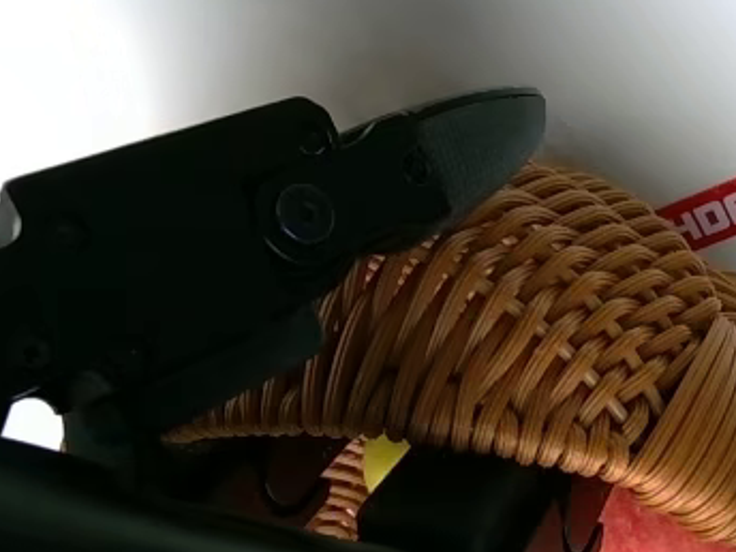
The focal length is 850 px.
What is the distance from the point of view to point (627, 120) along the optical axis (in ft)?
0.710

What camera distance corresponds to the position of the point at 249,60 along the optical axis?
0.711 ft

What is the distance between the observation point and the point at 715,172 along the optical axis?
0.226 metres

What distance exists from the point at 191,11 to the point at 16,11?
1.63 inches

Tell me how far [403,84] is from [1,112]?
10.7cm

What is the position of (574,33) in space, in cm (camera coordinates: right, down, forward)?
(4.9, -5.7, 19.9)

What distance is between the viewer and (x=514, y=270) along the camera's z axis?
12.8cm

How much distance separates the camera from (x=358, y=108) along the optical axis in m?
0.223

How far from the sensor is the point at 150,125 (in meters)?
0.235

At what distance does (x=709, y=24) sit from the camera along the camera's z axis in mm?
193

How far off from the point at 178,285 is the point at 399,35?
138 mm

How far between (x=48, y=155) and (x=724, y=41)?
0.180 meters

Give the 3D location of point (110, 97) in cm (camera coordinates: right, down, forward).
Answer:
(-6.5, -4.5, 23.0)

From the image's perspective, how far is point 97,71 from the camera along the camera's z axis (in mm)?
224

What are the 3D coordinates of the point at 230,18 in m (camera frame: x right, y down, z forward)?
(-0.031, -0.059, 0.208)

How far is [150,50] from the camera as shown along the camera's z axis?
0.714 ft
